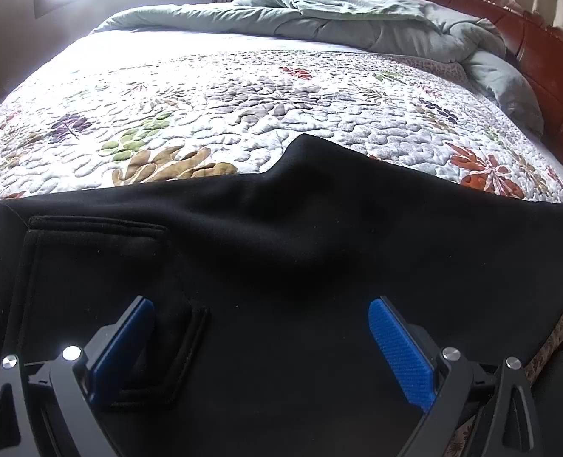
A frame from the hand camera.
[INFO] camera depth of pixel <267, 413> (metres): 0.093
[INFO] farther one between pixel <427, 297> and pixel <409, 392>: pixel <427, 297>
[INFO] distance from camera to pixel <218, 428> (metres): 0.084
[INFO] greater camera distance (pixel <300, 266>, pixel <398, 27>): pixel <398, 27>
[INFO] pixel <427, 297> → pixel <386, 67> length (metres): 0.631
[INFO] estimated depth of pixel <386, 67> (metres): 0.542
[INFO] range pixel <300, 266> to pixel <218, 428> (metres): 0.093
